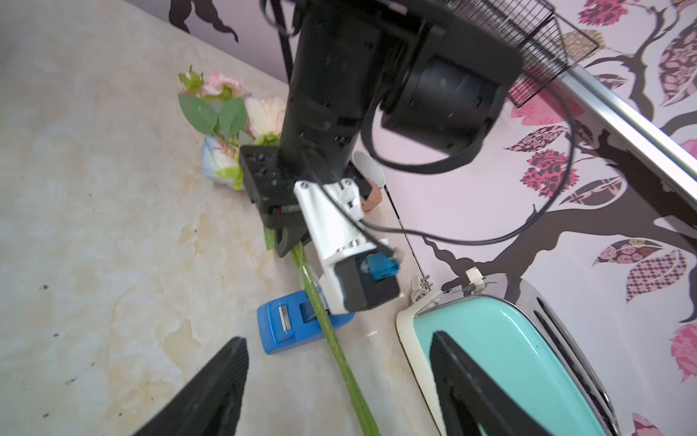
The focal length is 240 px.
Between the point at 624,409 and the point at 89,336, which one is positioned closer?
the point at 89,336

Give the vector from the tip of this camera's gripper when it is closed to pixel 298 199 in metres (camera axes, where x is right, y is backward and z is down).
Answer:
(-0.030, -0.079, -0.058)

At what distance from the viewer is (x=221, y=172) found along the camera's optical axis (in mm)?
306

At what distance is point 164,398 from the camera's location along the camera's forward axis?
21.4cm

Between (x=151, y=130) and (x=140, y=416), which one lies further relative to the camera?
(x=151, y=130)

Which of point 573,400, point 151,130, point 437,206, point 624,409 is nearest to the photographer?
point 573,400

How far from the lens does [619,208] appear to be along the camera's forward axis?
39.8 cm

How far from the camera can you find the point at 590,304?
0.411 metres

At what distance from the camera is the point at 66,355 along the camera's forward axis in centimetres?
19.3

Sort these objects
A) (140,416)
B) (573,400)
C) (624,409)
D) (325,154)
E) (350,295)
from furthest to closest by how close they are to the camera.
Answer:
1. (624,409)
2. (573,400)
3. (140,416)
4. (325,154)
5. (350,295)

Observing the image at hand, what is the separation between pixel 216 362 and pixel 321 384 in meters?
0.272

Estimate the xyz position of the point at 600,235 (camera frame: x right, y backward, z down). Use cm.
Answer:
(44.0, -41.0, 4.0)

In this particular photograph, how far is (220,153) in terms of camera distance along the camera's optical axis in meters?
0.301

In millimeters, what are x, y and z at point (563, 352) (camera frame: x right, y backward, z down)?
(290, -316, 172)

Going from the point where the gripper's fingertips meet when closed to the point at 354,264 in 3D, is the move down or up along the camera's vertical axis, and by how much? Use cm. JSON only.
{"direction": "up", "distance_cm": 2.0}

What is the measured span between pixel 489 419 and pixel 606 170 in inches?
21.81

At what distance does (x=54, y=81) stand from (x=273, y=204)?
34.9 cm

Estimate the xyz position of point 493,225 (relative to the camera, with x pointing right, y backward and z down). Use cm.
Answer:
(33.2, -52.8, 3.1)

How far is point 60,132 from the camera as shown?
268 mm

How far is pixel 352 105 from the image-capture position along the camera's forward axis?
0.527 feet

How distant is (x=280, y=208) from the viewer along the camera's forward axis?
0.177m

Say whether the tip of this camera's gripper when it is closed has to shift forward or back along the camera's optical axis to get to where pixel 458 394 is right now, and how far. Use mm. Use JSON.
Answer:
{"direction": "back", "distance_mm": 18}

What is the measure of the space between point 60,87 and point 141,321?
0.938 feet

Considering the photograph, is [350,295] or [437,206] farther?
[437,206]

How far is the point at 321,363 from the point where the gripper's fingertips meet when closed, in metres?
0.261

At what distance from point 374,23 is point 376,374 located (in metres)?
0.394

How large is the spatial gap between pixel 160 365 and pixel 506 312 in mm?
395
